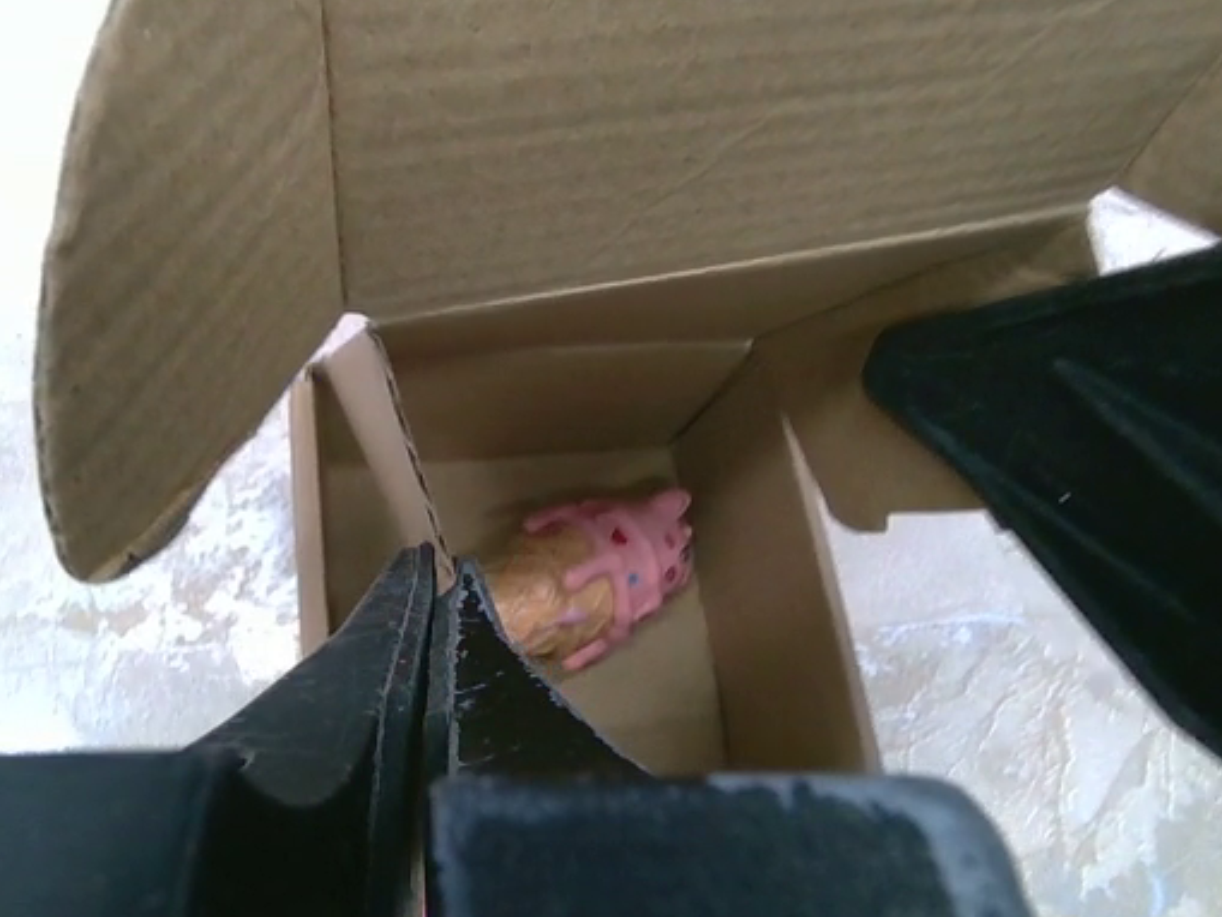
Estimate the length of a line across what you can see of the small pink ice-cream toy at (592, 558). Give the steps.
Physical size ≈ 3.7 cm
Edges: (582, 503), (611, 649)
Size in pixels = √((611 - 582)² + (649 - 503)²) = 149 px
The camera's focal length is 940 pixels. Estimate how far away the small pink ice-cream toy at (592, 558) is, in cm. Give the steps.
Depth = focal length × physical size / size in pixels = 940 × 3.7 / 149 = 23.3 cm
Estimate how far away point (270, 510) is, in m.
0.249
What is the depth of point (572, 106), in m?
0.089
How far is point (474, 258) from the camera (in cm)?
10.4
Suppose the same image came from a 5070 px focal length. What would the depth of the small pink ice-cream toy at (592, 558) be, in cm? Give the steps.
Depth = focal length × physical size / size in pixels = 5070 × 3.7 / 149 = 125.9 cm
